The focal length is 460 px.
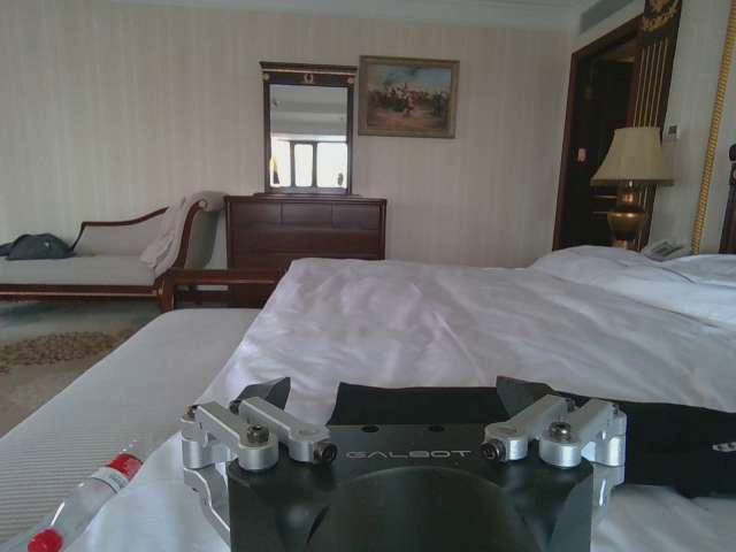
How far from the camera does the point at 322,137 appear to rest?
3.617m

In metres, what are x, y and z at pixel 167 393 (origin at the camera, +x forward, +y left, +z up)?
(1.009, 0.454, -0.251)

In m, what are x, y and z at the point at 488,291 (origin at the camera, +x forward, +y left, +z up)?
(1.312, -0.340, -0.028)

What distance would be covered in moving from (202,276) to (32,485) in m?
1.199

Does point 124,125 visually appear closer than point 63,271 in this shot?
No

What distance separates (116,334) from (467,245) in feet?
9.010

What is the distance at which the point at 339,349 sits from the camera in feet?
2.621

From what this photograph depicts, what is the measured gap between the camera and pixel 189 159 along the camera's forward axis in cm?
357.5

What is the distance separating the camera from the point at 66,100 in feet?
11.191

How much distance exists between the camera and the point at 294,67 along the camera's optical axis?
3.451 meters

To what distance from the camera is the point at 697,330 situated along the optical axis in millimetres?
977

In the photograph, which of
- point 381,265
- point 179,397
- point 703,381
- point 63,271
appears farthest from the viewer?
point 63,271

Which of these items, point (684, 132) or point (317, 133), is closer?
point (684, 132)

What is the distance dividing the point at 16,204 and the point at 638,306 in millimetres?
4222

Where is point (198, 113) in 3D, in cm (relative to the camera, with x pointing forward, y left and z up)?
(352.2, 134.3, 131.6)

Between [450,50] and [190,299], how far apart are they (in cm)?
285.5

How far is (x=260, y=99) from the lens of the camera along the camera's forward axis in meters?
3.550

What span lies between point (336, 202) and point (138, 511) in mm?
3014

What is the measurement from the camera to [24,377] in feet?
7.119

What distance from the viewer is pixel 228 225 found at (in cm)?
325.2

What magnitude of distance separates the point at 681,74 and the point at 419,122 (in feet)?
5.845

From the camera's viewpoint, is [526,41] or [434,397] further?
[526,41]

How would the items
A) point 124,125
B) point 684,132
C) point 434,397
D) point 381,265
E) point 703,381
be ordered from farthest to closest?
point 124,125
point 684,132
point 381,265
point 703,381
point 434,397
